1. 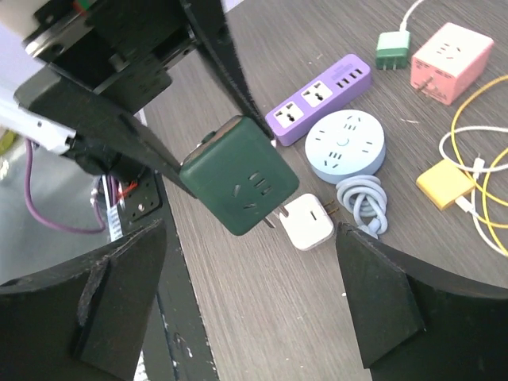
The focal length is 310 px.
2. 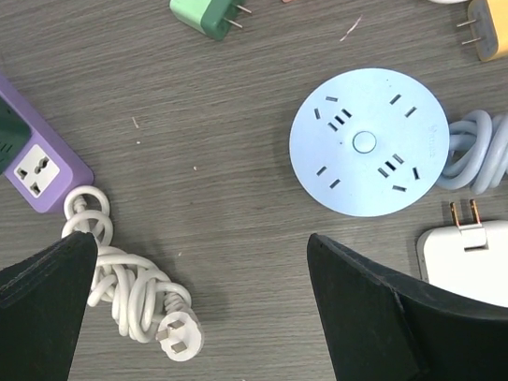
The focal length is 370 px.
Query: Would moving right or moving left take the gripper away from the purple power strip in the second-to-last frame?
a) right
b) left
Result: b
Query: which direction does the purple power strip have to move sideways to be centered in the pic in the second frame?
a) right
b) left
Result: a
